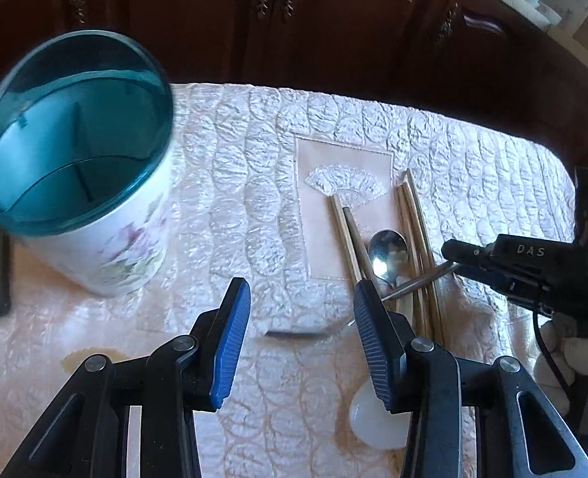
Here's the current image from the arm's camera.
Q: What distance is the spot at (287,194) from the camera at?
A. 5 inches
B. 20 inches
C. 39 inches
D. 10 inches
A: D.
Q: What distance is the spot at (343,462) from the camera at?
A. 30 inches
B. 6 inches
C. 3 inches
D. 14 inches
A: B.
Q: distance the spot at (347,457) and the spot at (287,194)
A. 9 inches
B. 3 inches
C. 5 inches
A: A.
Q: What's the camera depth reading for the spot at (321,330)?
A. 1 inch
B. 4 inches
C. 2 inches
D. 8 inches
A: D.
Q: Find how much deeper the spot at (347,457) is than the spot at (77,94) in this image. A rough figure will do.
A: 1 inch.
